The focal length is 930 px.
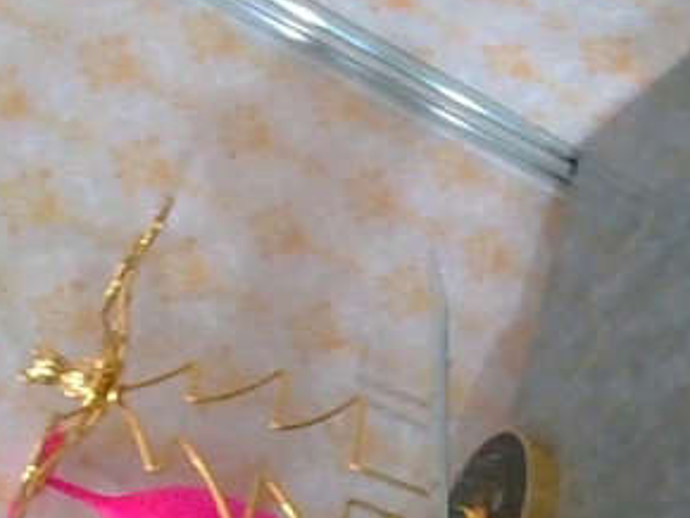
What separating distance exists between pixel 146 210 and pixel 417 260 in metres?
0.239

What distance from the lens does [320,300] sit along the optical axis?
80.8cm

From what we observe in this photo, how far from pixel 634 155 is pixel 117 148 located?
42.1cm

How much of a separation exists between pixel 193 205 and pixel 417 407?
0.839 ft

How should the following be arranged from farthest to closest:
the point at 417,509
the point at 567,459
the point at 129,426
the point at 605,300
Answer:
the point at 417,509 → the point at 129,426 → the point at 605,300 → the point at 567,459

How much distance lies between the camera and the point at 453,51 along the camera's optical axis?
2.816 ft

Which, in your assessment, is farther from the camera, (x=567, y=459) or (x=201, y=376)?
(x=201, y=376)

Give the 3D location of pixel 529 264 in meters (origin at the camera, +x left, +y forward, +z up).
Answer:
(-0.178, 0.885, -0.006)

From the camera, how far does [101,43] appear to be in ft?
2.708

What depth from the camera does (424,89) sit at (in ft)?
2.915

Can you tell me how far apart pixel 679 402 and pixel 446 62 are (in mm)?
465

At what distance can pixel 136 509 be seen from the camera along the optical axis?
2.160 ft

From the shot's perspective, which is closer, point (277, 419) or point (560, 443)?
point (560, 443)

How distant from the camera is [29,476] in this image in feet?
2.159

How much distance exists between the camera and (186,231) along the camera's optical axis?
0.793 meters

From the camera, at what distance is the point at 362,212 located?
0.849 metres

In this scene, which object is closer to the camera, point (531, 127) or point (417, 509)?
point (417, 509)

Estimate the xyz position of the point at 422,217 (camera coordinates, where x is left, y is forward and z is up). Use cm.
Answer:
(-7.3, 86.6, 3.8)

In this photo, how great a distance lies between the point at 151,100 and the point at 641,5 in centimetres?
41.2

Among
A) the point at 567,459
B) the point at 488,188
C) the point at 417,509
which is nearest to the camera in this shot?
the point at 567,459

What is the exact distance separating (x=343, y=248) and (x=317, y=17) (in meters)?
0.214

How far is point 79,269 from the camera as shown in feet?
2.482

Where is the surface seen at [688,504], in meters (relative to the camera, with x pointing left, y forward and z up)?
(-0.176, 0.452, -0.126)
